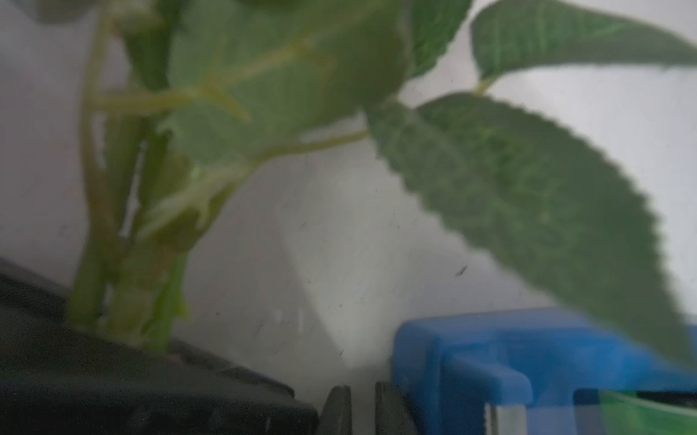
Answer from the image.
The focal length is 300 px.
Tell me how far into the scene the spot at pixel (304, 391) sits, measured from the camera. Give it in centimeters. -> 9.7
Tell me the distance between the spot at pixel (428, 289) and the spot at pixel (275, 220). Give it in centimeters. -> 6.1
Let me know whether the spot at pixel (340, 332) is farther from the camera than 25 centimeters. (Y/N) -> N.
Depth reading at the spot at pixel (70, 235) (centimeters)? -> 8.0
How far is the spot at pixel (275, 220) from me, looking through this camera (centimeters)? -> 10.2
Estimate the camera's range to the spot at pixel (61, 202). Give it in centimeters. -> 8.1
